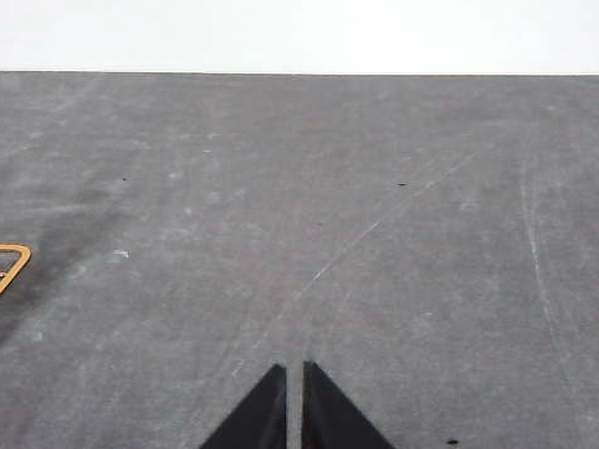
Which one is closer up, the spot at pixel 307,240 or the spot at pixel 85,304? The spot at pixel 85,304
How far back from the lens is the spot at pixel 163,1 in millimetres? 650 mm
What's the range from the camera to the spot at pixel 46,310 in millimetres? 317 mm
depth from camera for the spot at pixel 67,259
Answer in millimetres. 360 mm
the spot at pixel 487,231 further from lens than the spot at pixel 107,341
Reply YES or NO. YES
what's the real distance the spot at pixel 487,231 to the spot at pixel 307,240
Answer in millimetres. 125 mm
